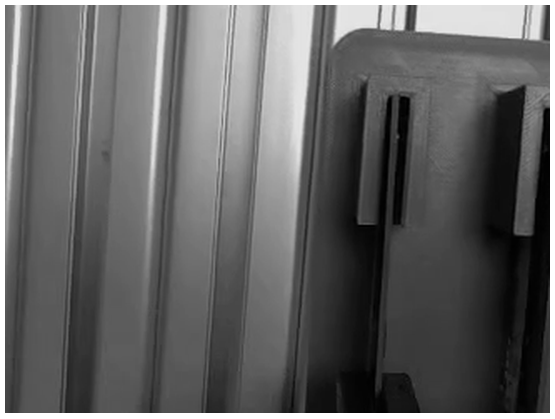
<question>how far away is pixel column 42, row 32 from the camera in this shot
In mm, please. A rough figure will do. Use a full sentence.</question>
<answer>The estimated depth of pixel column 42, row 32 from the camera is 184 millimetres.</answer>
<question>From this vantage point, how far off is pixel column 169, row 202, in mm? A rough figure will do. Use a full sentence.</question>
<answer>Looking through the camera, pixel column 169, row 202 is about 185 millimetres away.</answer>
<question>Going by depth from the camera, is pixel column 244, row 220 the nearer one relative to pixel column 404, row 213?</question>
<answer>no</answer>
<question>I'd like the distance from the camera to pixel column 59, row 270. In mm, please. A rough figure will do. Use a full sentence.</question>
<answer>From the viewpoint of this photo, pixel column 59, row 270 is 187 millimetres away.</answer>
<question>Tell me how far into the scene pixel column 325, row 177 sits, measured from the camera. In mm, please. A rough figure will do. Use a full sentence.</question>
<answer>The distance between the lens and pixel column 325, row 177 is 177 millimetres.</answer>
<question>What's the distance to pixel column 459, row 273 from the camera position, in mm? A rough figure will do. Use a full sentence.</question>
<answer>The camera is separated from pixel column 459, row 273 by 171 millimetres.</answer>
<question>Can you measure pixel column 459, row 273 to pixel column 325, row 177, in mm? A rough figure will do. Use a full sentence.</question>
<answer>A straight line from pixel column 459, row 273 to pixel column 325, row 177 would be 44 millimetres long.</answer>
